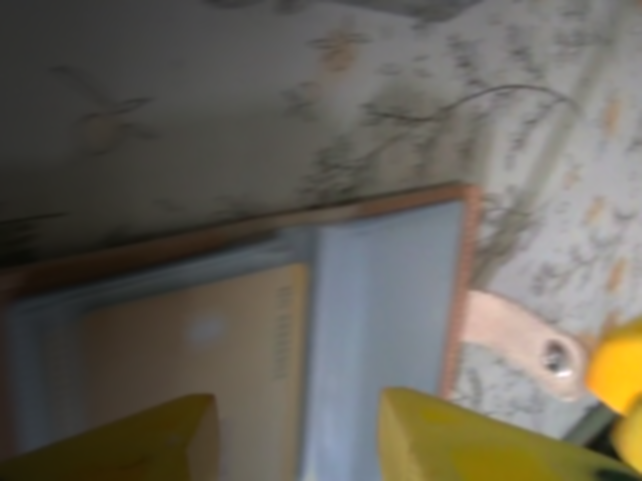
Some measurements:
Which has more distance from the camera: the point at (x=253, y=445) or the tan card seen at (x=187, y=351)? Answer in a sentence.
Out of the tan card seen at (x=187, y=351) and the point at (x=253, y=445), the one further from the camera is the point at (x=253, y=445).
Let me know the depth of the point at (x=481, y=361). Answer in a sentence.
In this image, the depth of the point at (x=481, y=361) is roughly 9.2 inches.
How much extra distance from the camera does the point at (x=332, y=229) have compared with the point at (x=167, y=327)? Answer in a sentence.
The additional distance from the camera to the point at (x=332, y=229), beyond the point at (x=167, y=327), is 1.1 inches.
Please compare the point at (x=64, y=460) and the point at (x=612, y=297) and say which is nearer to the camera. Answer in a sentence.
Between the point at (x=612, y=297) and the point at (x=64, y=460), the nearer to the camera turns out to be the point at (x=64, y=460).
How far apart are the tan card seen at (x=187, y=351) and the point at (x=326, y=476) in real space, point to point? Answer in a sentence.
In the real scene, the tan card seen at (x=187, y=351) and the point at (x=326, y=476) are separated by 2.9 inches, point to point.
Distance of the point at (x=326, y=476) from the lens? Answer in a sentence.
The camera's distance to the point at (x=326, y=476) comes out to 6.4 inches.
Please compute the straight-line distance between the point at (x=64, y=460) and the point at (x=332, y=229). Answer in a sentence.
distance from the point at (x=64, y=460) to the point at (x=332, y=229) is roughly 3.3 inches
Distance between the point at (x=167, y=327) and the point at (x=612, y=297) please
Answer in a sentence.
The 3D distance between the point at (x=167, y=327) and the point at (x=612, y=297) comes to 11.6 inches.
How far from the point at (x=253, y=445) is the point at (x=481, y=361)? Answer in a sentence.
The estimated distance from the point at (x=253, y=445) to the point at (x=481, y=361) is 5.1 inches.
